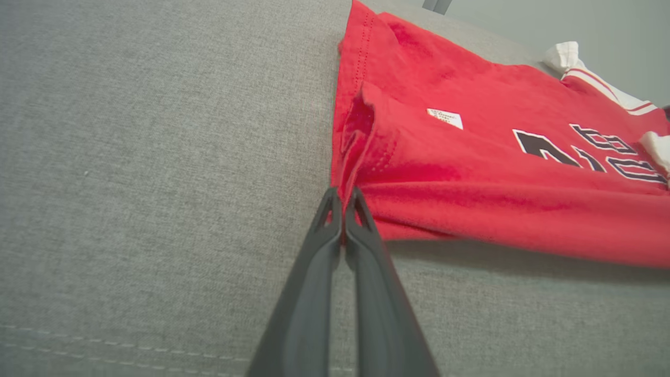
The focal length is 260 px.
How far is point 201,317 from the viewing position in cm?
9.8

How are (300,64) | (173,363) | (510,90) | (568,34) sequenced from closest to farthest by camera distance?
(173,363) → (300,64) → (510,90) → (568,34)

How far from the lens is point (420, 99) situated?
0.625ft

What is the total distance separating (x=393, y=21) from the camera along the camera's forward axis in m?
0.208

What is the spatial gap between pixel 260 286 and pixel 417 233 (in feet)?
0.257

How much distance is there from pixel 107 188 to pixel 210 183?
44 millimetres

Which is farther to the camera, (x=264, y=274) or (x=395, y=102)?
(x=395, y=102)

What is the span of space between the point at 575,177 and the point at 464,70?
0.122 metres

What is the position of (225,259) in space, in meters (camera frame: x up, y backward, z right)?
(-0.035, -0.110, -0.047)

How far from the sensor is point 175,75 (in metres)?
0.153

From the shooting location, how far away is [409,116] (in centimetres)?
16.4

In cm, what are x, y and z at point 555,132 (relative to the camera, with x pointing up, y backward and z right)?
(4.0, -21.5, 19.2)

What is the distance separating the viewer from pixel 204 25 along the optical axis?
0.189m

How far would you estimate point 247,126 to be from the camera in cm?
14.5

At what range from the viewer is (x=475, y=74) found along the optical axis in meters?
0.231

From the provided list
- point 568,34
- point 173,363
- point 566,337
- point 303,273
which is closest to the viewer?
point 303,273

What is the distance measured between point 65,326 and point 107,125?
93 mm

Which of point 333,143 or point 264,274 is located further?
point 333,143

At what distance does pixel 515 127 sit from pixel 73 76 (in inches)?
11.99

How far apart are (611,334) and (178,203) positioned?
246 millimetres

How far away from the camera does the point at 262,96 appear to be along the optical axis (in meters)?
0.160

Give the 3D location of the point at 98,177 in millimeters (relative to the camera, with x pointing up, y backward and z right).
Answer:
(1, -113, -109)

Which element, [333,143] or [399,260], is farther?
[333,143]
